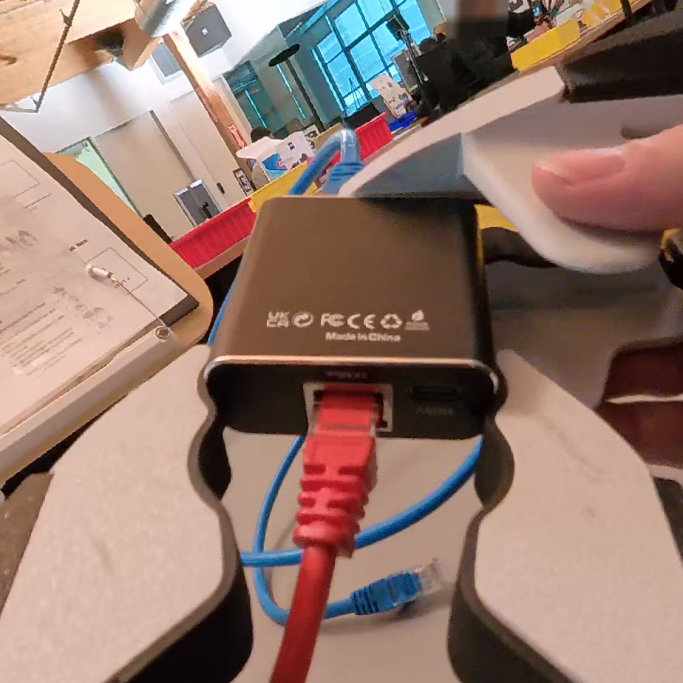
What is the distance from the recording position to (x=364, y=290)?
11.8 centimetres

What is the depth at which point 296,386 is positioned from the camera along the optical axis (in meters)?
0.109

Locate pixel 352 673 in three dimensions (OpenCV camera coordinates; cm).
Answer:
(0.4, 12.5, 21.0)

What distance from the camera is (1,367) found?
0.463 meters

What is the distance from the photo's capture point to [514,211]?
0.122 m

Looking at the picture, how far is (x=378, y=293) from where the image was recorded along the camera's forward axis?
0.117 metres

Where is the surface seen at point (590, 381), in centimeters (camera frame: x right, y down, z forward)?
(6.0, 1.1, 14.2)

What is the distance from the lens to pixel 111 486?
0.283 feet

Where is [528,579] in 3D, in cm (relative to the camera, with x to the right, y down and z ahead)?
(2.3, 3.0, 7.0)

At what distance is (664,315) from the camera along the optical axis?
0.152 metres

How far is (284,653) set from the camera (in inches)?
3.46

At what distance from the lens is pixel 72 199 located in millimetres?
565
